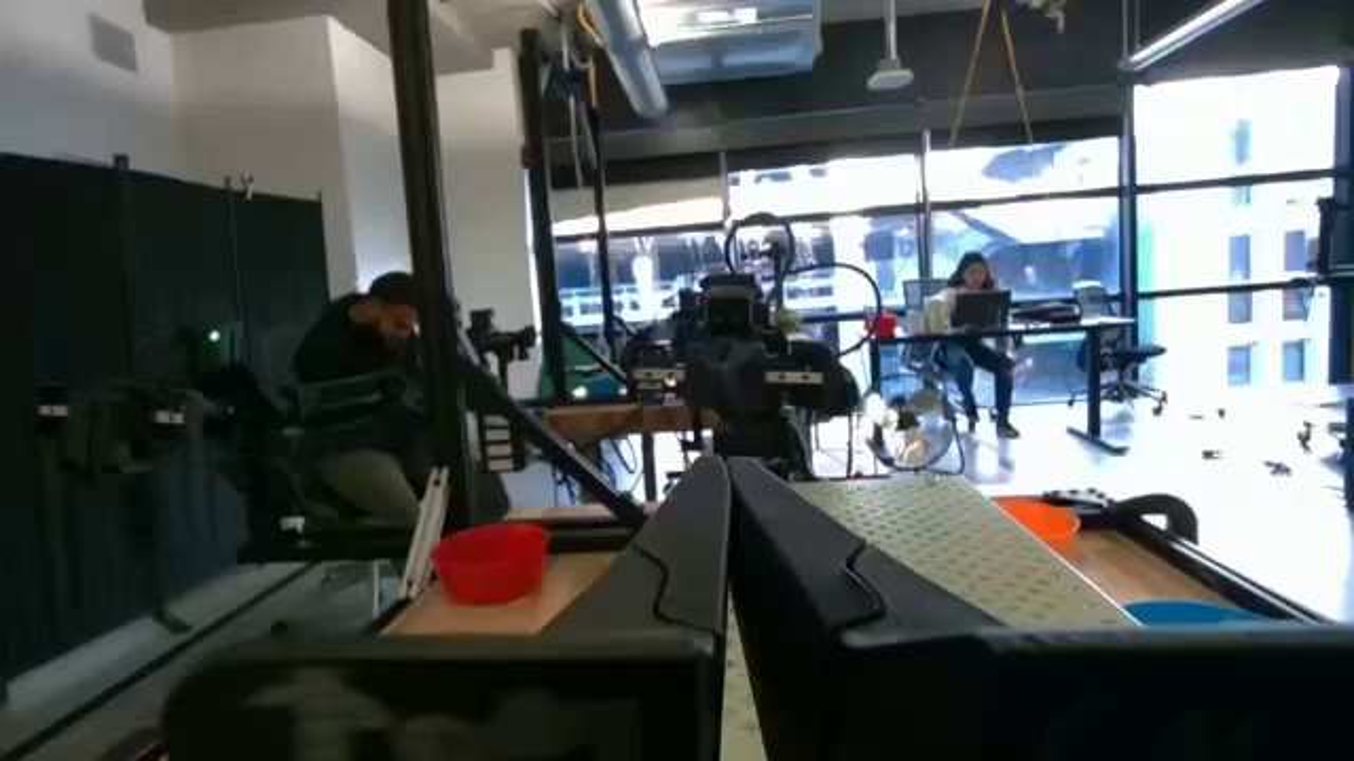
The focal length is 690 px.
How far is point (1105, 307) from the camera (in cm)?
437.6
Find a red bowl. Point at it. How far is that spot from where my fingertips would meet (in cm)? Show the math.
Where the fingertips would meet: at (739, 495), depth ≈ 10.9 cm
Red bowl: at (496, 571), depth ≈ 65.9 cm
Ahead = object depth - fingertip depth = 65.9 - 10.9 = 55.0 cm
Right of the fingertips ≈ -17.9 cm
Down from the fingertips ≈ 16.7 cm
Total distance = sqrt(ahead^2 + right^2 + down^2) = sqrt(55.0^2 + (-17.9)^2 + 16.7^2) = 60.2 cm
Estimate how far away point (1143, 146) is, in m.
4.266
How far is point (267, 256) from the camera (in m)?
3.121
